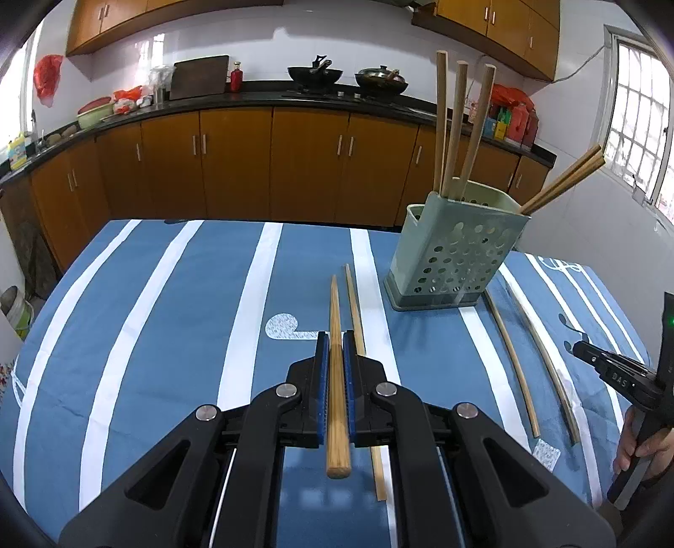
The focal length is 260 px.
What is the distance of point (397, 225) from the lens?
1603 mm

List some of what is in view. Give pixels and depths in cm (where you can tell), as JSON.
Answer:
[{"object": "striped blue tablecloth", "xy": [169, 316], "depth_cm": 23.5}, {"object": "table run brown kitchen cabinets", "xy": [236, 165], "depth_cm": 121.4}, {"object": "thinner chopstick", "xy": [356, 312], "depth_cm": 27.8}, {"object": "round wooden chopstick", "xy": [337, 392]}]

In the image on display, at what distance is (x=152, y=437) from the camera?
13.9cm

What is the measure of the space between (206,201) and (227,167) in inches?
9.72

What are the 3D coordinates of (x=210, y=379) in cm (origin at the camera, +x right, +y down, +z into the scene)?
(-10.9, 9.2, 19.5)

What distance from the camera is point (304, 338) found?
24.6cm

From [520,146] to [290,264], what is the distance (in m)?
2.067

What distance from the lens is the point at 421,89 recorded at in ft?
4.833

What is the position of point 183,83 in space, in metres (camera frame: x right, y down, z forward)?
(-1.040, -1.292, 1.178)

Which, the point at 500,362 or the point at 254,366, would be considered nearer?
the point at 254,366

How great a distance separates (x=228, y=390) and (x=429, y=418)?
18.1 centimetres

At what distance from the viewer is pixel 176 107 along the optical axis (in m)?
0.935

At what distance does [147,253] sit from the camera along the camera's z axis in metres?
0.301

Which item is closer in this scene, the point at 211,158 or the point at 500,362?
the point at 500,362

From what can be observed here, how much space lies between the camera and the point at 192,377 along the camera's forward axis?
0.192 meters

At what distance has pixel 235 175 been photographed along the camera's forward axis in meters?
1.253

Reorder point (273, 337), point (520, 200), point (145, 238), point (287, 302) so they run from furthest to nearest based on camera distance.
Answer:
1. point (520, 200)
2. point (145, 238)
3. point (287, 302)
4. point (273, 337)

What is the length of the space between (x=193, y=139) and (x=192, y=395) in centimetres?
134.0
